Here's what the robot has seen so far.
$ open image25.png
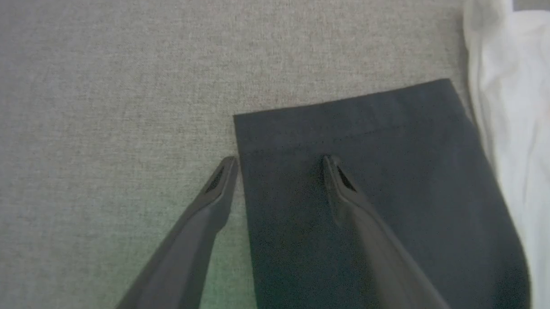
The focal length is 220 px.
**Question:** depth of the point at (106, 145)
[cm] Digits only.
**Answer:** 11.8

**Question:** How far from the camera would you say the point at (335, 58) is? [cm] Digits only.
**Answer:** 12.0

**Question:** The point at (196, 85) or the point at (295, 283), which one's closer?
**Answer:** point at (295, 283)

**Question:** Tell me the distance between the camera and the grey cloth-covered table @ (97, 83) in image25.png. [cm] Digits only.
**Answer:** 12.5

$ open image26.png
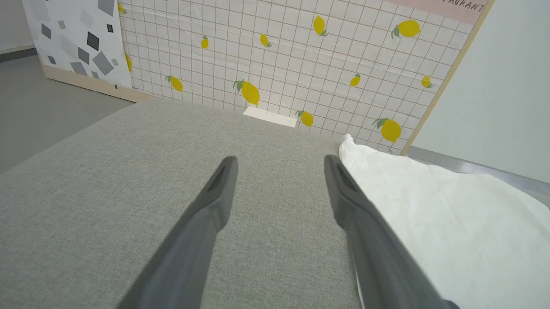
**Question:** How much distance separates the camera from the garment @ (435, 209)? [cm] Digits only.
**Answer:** 29.8

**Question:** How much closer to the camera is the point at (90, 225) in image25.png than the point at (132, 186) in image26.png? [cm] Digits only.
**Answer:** 13.1

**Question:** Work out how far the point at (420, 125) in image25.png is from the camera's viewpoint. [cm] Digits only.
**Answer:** 11.3

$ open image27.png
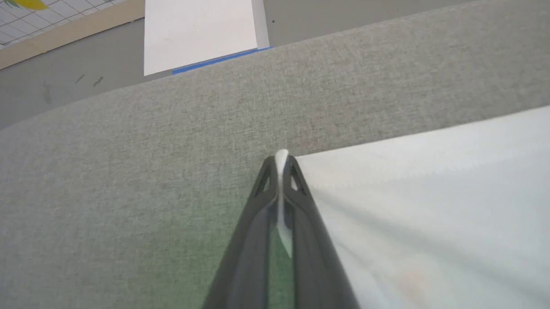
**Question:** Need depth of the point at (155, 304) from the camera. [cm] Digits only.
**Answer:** 11.0

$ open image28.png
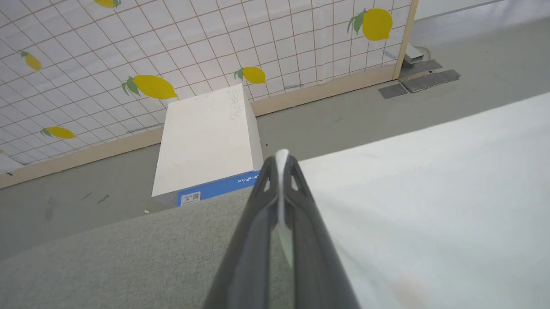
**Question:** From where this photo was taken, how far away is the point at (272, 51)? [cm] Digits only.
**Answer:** 55.9

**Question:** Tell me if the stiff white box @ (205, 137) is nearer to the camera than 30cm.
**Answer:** No

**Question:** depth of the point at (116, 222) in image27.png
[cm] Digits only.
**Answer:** 12.4

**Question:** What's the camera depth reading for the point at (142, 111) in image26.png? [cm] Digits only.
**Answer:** 38.7

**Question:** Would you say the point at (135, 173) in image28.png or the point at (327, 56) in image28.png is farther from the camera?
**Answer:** point at (135, 173) in image28.png

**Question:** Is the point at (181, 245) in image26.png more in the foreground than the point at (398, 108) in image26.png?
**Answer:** Yes

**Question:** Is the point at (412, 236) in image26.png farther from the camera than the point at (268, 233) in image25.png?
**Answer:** Yes

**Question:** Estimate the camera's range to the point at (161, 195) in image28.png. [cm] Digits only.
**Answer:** 46.6

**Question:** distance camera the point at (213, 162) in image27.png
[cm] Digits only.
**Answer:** 12.0

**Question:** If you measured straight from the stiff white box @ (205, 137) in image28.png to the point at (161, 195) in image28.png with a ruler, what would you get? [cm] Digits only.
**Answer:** 15.9

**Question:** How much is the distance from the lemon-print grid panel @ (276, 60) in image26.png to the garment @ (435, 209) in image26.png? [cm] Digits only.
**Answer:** 72.7

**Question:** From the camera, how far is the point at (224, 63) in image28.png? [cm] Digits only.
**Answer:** 56.1

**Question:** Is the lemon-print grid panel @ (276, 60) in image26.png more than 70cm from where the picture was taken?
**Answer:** Yes

